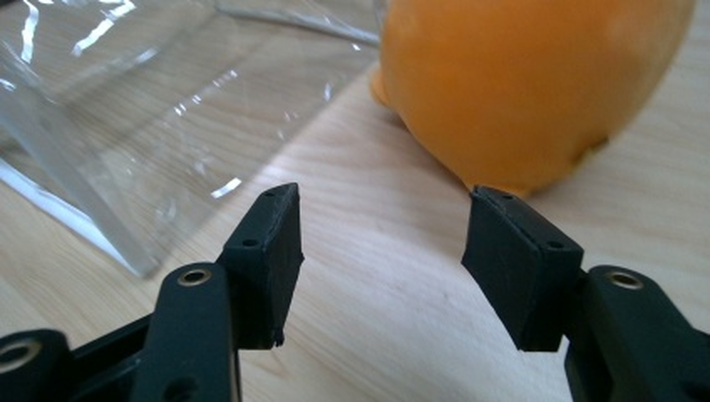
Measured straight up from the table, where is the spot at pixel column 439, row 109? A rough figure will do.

5 cm

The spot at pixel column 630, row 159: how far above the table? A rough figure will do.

0 cm

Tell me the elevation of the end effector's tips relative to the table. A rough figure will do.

6 cm

